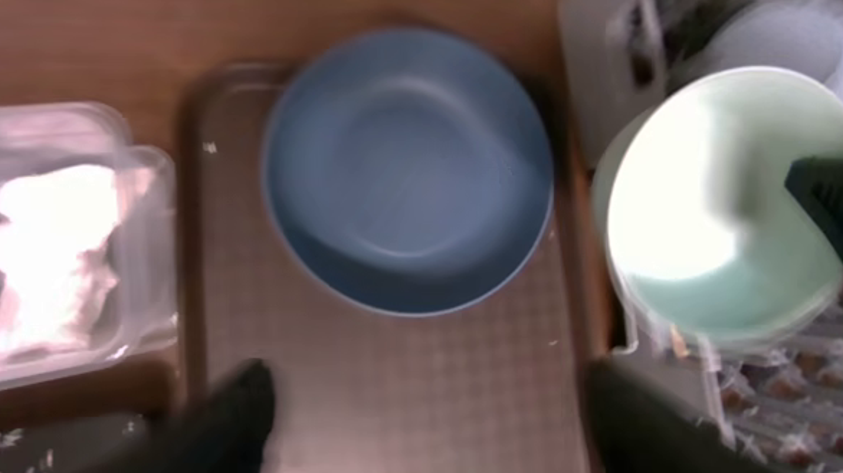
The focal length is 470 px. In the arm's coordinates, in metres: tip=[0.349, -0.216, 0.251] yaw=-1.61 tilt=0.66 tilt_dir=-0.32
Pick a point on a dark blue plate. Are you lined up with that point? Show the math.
Dark blue plate: at (407, 160)
Where the gripper would land if it went straight down: (348, 319)
Gap right in the picture ≈ 0.041 m
Gap up in the picture ≈ 0.122 m
Picture right, in the arm's axes = (cos(yaw), sin(yaw)) = (cos(-1.61), sin(-1.61)) = (-0.039, -0.999)
Picture up, in the arm's axes = (-sin(yaw), cos(yaw)) = (0.999, -0.039)
Move = gap right × picture right + gap up × picture up = 0.041 × (-0.039, -0.999) + 0.122 × (0.999, -0.039) = (0.120, -0.046) m
Goal = tip + move = (0.349, -0.216) + (0.120, -0.046) = (0.469, -0.262) m
Distance to move = √(0.120² + (-0.046)²) = 0.129 m
Lined up (within 0.02 m)? 0.129 ≥ 0.02, so no
